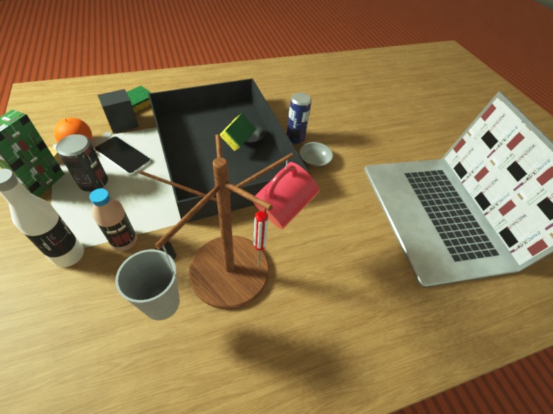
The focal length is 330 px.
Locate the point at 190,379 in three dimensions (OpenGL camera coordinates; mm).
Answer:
(-143, -286, -542)

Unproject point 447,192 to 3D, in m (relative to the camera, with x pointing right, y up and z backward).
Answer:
(0.433, 0.038, -0.828)

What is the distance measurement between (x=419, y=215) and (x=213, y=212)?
1.586 ft

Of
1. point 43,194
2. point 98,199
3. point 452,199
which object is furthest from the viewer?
point 452,199

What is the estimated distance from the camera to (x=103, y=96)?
2.781ft

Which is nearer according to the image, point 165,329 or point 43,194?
point 165,329

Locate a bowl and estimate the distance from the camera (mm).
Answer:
(316, 154), 893 mm

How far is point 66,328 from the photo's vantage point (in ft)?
1.89

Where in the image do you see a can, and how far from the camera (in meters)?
(298, 117), 0.842 meters

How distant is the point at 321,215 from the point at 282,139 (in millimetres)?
231

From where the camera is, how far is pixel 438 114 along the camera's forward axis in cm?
105.6

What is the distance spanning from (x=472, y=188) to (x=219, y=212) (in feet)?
2.15

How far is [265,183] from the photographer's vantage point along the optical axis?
72.6cm

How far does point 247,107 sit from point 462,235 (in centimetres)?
68.0

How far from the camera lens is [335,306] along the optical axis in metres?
0.64

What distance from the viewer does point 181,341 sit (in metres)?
0.58

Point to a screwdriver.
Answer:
[260, 232]

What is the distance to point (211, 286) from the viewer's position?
2.062 ft

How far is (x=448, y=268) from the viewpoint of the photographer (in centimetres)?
69.3

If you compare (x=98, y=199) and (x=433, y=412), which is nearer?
(x=98, y=199)
